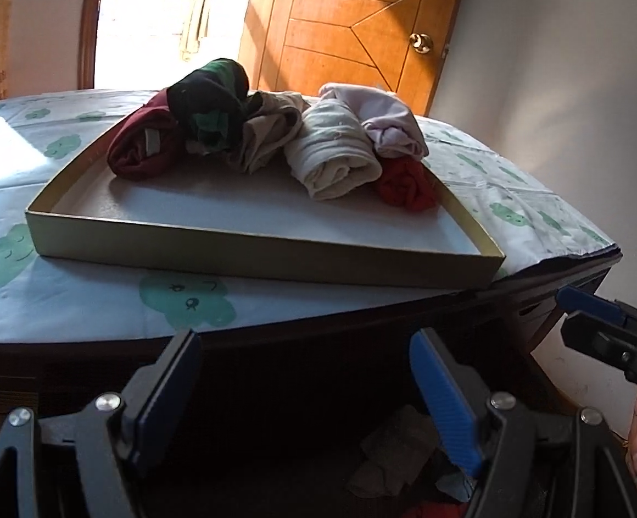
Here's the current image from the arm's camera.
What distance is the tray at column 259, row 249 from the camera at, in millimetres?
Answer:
166 millimetres
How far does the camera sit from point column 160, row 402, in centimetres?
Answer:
7.5 centimetres
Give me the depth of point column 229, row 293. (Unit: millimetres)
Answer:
166 millimetres
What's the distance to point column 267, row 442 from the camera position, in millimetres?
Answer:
249 millimetres
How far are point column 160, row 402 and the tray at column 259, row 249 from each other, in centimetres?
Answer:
10.1 centimetres
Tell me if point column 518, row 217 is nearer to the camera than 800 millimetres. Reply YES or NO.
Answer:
YES
